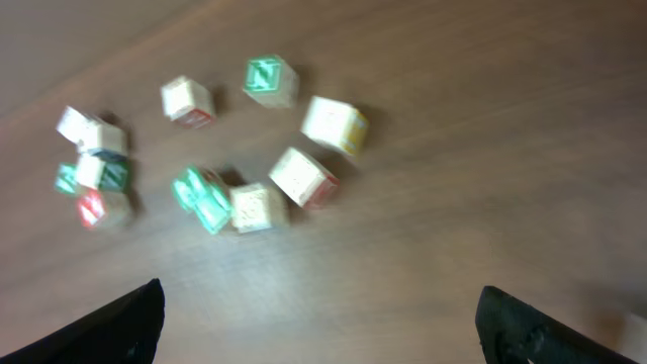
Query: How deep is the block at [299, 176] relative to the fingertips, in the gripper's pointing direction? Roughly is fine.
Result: 0.14 m more.
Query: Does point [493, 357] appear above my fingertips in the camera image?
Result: No.
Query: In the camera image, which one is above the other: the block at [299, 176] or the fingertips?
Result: In the camera image, the block at [299, 176] is above the fingertips.
